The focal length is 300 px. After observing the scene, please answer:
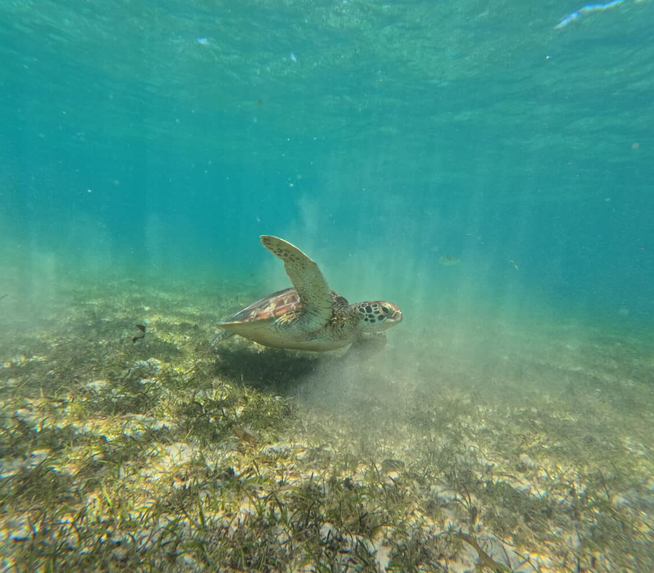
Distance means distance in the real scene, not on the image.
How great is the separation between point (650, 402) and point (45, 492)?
8.17m

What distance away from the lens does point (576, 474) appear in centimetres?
291

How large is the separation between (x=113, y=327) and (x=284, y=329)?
15.2ft

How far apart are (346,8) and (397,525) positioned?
17.9 m

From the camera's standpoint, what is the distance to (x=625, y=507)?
2476 mm

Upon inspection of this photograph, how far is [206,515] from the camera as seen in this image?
6.27 feet

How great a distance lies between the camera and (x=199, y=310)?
374 inches

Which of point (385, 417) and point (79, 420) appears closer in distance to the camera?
point (79, 420)

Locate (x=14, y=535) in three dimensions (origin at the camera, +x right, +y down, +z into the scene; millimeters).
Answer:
(-1698, 1356, 1641)

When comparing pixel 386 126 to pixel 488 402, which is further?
pixel 386 126

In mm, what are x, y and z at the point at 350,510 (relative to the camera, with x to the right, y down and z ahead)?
(159, 1501, 1982)

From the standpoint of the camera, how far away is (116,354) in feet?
14.6

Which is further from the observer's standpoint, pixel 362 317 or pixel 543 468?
pixel 362 317

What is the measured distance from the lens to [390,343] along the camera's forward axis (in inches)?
306

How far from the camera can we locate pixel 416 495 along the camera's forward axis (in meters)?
2.30

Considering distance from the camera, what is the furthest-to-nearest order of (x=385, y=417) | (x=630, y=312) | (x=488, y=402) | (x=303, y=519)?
(x=630, y=312), (x=488, y=402), (x=385, y=417), (x=303, y=519)

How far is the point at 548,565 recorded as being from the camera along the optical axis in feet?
6.08

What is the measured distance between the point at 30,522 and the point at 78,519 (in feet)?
0.80

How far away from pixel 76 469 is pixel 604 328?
19936mm

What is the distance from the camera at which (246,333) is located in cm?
436

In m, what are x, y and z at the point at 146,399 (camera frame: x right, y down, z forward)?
(-1.87, 1.18, 3.11)

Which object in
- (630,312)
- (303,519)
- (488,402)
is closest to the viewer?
(303,519)

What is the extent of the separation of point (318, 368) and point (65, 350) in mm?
3929
